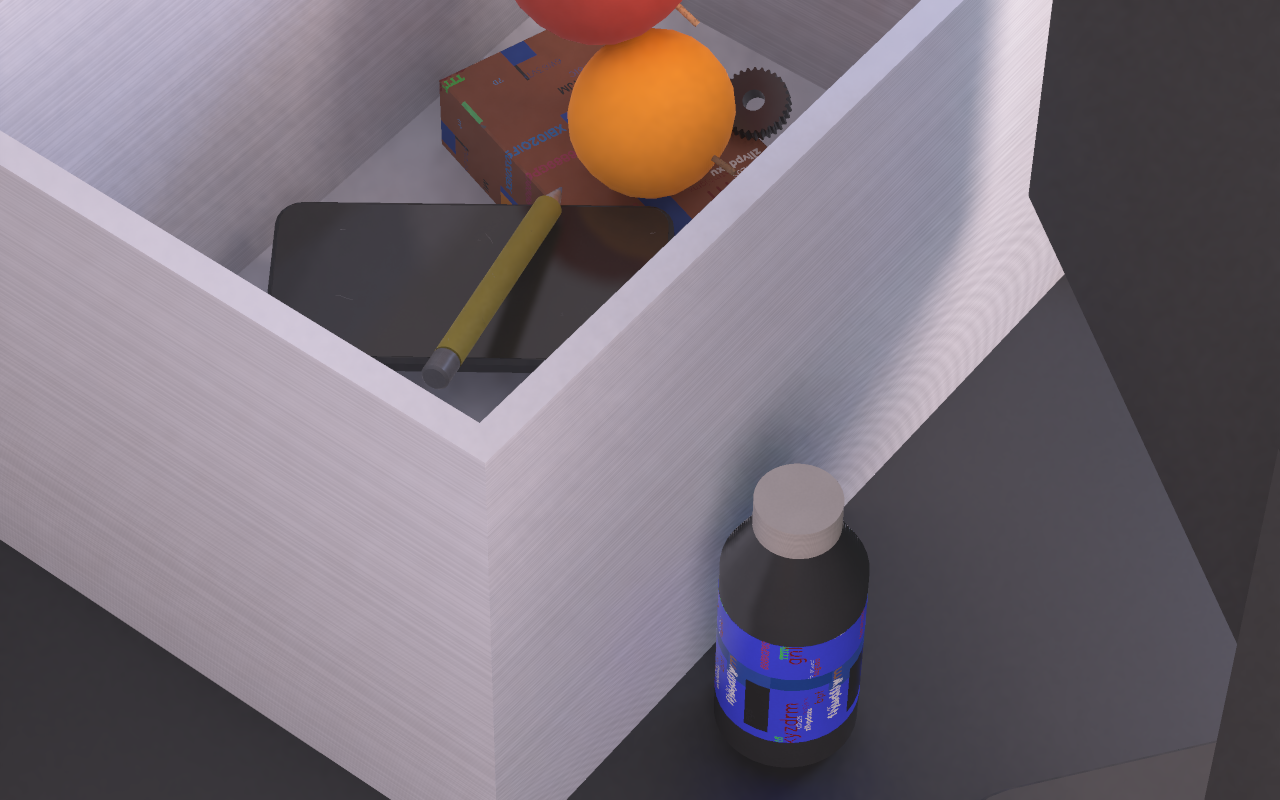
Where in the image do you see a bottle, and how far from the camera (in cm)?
[791,622], 129.9 cm

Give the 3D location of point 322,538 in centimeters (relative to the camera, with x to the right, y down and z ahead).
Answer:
(-10.2, 4.5, 126.2)

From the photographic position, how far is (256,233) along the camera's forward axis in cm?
150.1

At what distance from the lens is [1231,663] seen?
54.84 inches

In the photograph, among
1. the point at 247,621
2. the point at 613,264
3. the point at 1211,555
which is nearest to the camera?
the point at 1211,555

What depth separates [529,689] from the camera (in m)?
1.28

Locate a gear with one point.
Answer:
(770,109)

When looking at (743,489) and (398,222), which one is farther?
(398,222)

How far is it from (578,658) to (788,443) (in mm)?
118

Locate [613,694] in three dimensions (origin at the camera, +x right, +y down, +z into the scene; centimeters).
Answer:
(-0.9, 10.1, 134.1)

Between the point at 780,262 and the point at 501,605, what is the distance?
0.15 metres

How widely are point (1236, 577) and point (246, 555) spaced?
327mm

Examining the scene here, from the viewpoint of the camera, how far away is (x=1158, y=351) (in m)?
1.27

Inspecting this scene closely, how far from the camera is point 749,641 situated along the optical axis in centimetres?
131.4

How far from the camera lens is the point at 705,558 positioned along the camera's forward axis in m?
1.35

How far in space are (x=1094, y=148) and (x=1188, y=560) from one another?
201 millimetres

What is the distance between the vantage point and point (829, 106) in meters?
1.26

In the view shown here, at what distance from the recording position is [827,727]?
1.35 metres

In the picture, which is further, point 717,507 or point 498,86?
point 498,86
